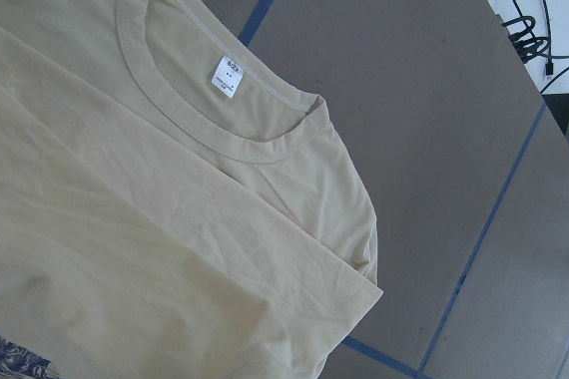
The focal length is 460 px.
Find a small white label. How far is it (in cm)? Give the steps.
Pixel: (227, 77)
Opposite edges: (216, 70), (239, 82)
Size in the image = sqrt((239 - 216)**2 + (82 - 70)**2) = 26 px
True size ~ 1.9 cm
Depth = focal length * true size / size in the image = 460 * 1.9 / 26 = 33.6 cm
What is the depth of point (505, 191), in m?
0.611
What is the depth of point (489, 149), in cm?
57.0
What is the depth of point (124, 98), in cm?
30.8
